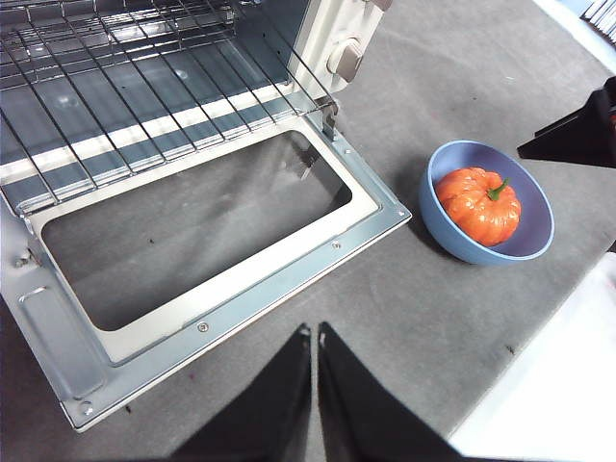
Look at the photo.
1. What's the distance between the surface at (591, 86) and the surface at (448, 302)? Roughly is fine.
Somewhere around 0.55 m.
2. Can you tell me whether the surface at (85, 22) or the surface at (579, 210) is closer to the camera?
It looks like the surface at (85, 22) is nearer.
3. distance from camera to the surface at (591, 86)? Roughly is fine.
The depth is 0.72 m.
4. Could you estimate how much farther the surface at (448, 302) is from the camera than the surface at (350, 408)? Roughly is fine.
The gap is 0.33 m.
